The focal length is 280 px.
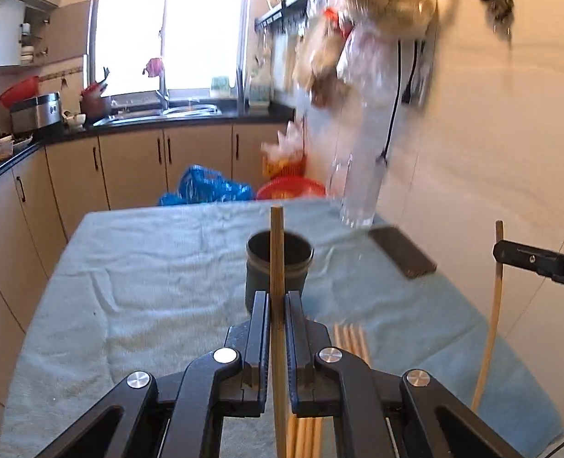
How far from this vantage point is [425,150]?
642 mm

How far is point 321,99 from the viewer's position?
107.5cm

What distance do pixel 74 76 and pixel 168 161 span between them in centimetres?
107.5

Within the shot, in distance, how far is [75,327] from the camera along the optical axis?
29.1cm

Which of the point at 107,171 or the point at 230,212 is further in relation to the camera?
the point at 107,171

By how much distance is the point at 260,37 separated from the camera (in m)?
1.574

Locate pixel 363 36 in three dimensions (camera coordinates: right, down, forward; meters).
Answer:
(0.232, -0.541, 0.637)

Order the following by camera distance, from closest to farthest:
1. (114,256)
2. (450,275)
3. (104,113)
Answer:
(114,256) → (450,275) → (104,113)

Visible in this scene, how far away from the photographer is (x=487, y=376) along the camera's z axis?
27.3 cm

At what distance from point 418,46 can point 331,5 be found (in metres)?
0.253

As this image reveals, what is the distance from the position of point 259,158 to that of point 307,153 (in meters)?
0.318

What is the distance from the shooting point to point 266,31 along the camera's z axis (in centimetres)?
153.7

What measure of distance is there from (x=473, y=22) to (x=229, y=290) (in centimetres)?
74.8

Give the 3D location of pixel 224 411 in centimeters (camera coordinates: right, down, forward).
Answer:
(-1.6, 5.1, 6.6)

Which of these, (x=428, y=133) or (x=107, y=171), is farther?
(x=107, y=171)

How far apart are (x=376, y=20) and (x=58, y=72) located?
2017mm

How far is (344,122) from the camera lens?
100.4 cm

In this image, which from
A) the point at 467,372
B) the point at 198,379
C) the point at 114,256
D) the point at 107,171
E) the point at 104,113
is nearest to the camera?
the point at 198,379

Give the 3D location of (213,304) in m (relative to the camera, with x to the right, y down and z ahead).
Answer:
(-0.096, 0.106, 0.380)

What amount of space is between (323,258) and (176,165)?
1178 mm

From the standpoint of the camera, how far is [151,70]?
137.8 centimetres

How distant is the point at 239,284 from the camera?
42.1cm
